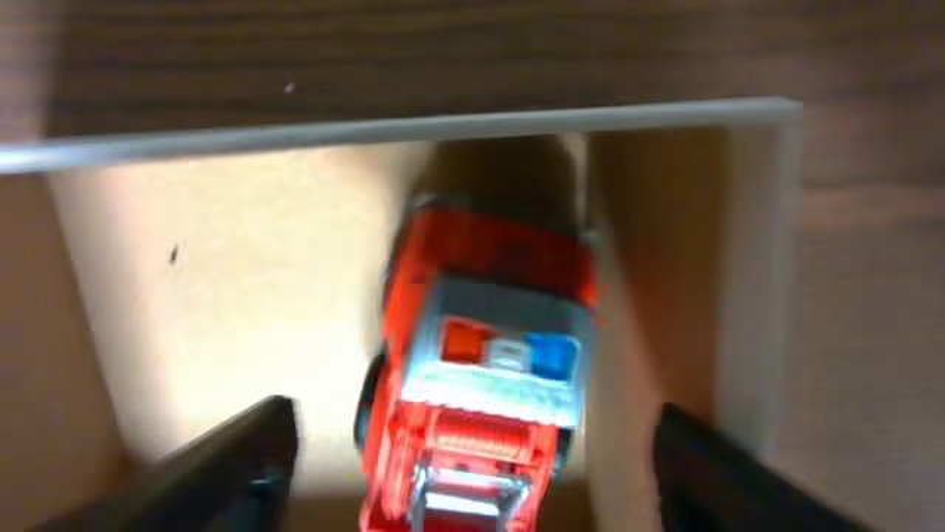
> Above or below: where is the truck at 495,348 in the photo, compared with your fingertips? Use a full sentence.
The truck at 495,348 appears above the fingertips in the photo.
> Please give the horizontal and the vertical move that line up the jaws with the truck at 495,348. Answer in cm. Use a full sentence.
The end effector points straight at the truck at 495,348 after shifting 0.6 cm right and 1.2 cm up.
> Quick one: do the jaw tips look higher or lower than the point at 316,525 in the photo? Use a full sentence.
The jaw tips are higher in the photo.
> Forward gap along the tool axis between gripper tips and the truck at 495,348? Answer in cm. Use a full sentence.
The axial distance from the jaws to the truck at 495,348 is 1.5 cm.
